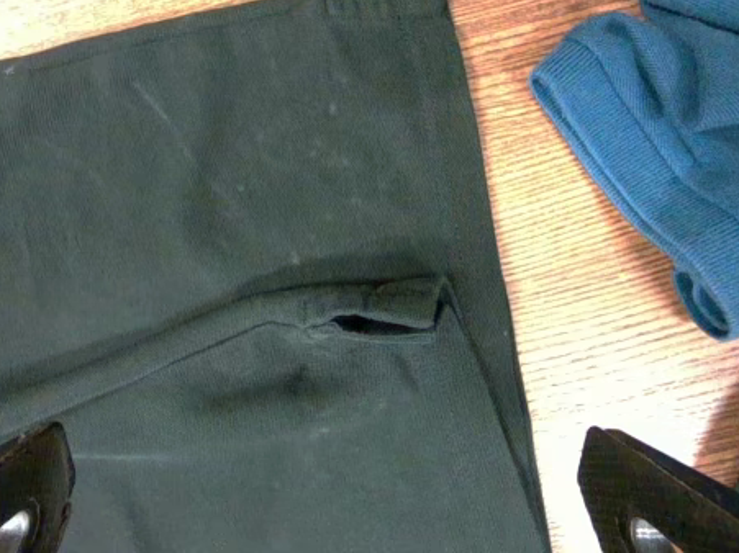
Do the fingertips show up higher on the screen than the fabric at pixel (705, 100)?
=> No.
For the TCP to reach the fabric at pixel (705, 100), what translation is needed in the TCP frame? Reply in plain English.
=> It's 123 mm right, 45 mm up and 113 mm forward.
